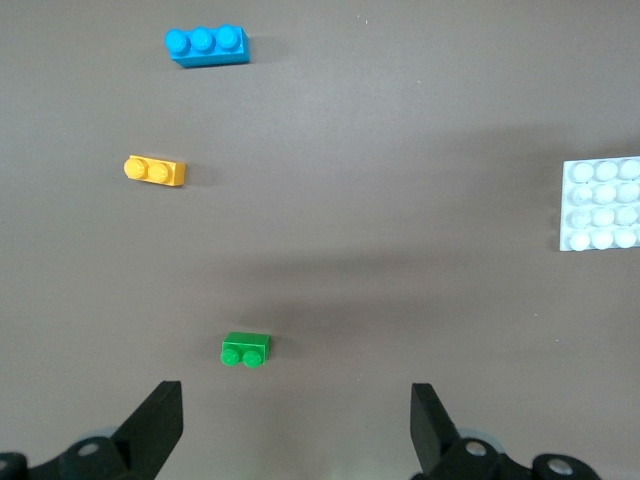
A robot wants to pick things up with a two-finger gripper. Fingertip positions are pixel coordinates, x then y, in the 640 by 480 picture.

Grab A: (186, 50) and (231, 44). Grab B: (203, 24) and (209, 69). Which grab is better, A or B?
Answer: B

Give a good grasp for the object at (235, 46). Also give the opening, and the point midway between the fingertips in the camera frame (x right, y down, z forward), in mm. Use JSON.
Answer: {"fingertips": [[206, 22], [211, 72]], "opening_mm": 59, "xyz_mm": [-146, -253, 494]}

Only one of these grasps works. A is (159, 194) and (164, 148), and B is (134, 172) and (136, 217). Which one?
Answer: A

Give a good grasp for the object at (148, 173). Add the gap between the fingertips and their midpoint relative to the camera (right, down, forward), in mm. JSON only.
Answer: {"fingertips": [[156, 188], [159, 151]], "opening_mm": 50, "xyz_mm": [-226, -101, 526]}

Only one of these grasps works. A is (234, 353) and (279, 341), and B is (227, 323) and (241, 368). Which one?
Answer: B

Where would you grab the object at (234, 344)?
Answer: [[218, 354], [276, 354]]

